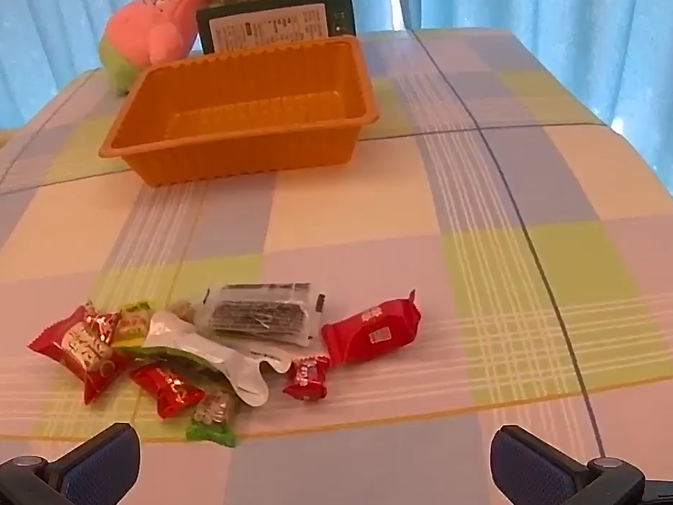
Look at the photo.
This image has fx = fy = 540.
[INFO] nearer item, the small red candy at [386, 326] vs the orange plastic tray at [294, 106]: small red candy
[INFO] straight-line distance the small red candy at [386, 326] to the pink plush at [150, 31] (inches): 23.6
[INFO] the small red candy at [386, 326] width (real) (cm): 3.0
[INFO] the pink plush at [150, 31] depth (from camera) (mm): 679
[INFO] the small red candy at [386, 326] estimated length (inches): 2.5
